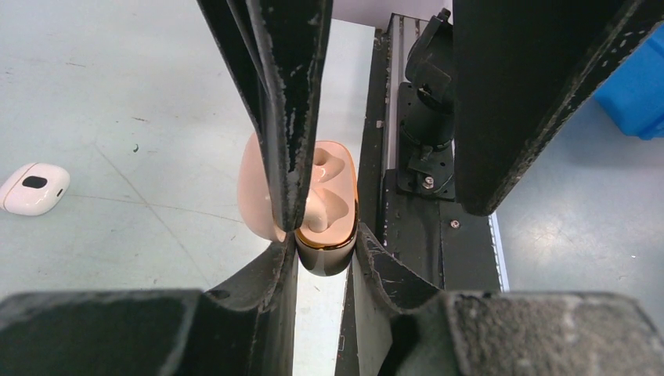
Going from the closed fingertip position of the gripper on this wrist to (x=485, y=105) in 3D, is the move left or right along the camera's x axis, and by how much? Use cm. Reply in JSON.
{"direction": "right", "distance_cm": 4.8}

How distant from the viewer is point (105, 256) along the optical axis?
0.984 feet

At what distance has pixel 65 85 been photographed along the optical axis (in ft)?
1.359

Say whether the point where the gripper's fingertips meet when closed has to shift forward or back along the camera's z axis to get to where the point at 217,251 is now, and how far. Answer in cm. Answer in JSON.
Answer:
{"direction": "forward", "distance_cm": 16.8}

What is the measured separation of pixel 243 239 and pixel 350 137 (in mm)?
187

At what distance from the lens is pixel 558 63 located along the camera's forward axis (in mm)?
78

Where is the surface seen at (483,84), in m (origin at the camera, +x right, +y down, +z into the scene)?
(0.045, -0.031, 0.100)

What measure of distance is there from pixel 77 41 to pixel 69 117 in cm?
15.8

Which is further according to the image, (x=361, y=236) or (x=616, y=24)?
(x=361, y=236)

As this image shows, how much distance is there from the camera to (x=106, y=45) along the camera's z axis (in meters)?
0.470

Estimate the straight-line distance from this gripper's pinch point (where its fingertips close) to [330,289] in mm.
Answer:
179

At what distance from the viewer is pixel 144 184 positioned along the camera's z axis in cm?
34.8

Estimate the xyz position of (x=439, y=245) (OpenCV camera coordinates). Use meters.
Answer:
(0.110, 0.059, 0.350)

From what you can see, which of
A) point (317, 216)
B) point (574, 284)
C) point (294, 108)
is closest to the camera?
point (294, 108)

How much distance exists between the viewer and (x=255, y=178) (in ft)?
0.346

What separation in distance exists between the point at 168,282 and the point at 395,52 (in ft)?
1.551

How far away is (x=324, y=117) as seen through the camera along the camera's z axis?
1.455 ft

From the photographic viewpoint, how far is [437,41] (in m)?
0.317

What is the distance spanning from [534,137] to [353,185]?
0.060 metres

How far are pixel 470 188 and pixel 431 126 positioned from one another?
295 mm

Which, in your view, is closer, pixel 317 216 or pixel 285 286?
pixel 285 286

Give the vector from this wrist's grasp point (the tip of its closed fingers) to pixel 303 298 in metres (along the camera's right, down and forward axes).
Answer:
(-0.026, 0.081, 0.154)

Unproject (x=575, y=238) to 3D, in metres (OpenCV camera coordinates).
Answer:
(0.275, 0.057, 0.380)

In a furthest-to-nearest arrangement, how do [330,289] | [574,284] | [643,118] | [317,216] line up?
[643,118]
[574,284]
[330,289]
[317,216]

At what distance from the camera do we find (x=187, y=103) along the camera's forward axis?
42.4cm

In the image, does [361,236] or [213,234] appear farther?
[213,234]

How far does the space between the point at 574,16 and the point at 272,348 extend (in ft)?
0.320
